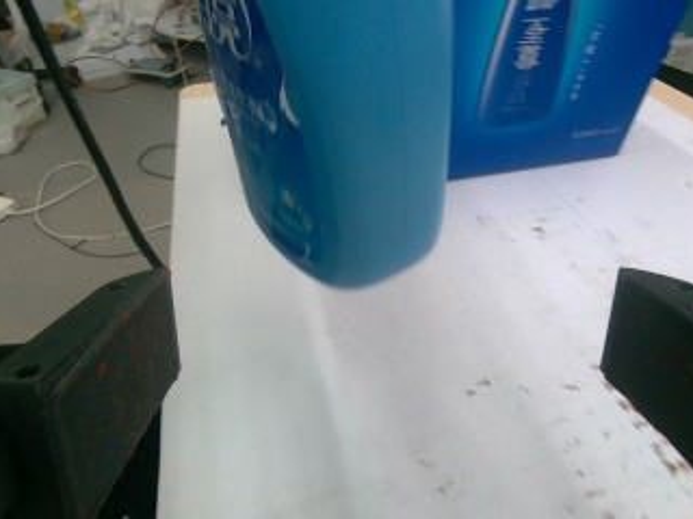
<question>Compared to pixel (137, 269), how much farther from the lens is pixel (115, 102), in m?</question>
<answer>0.95 meters</answer>
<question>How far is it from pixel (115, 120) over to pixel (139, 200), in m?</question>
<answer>0.80 meters</answer>
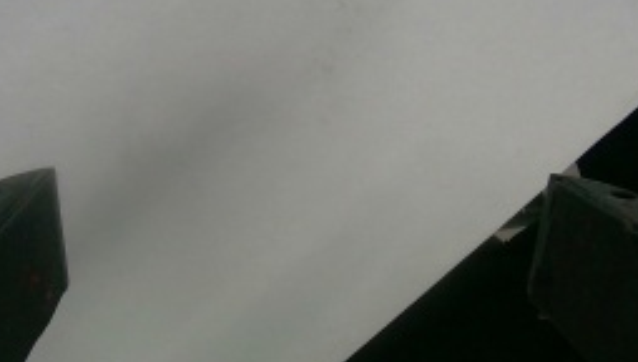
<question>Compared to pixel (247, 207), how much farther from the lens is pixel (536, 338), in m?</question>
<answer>0.18 meters</answer>
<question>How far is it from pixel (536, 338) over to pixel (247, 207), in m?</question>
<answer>0.27 meters</answer>
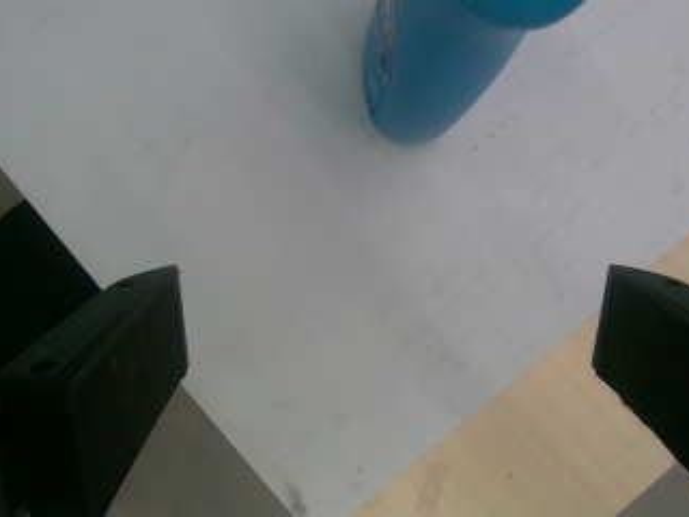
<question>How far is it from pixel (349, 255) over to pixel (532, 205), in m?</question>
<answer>0.12 meters</answer>
